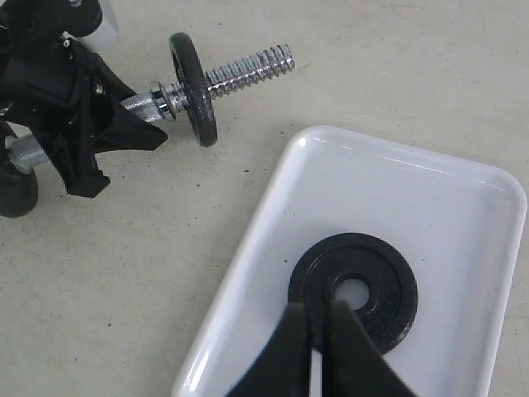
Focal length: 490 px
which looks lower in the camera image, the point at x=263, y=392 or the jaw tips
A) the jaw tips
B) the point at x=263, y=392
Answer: B
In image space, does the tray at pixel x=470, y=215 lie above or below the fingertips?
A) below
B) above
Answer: B
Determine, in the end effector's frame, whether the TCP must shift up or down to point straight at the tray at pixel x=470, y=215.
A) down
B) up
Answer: A
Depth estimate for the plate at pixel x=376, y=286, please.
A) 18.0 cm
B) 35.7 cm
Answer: B
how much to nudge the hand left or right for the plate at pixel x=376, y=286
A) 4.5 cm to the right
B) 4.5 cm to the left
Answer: A
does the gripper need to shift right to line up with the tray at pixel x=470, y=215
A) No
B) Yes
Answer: B
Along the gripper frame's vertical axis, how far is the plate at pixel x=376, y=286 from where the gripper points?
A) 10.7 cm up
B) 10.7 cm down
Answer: B
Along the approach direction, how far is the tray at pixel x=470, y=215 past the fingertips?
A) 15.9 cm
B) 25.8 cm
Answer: B
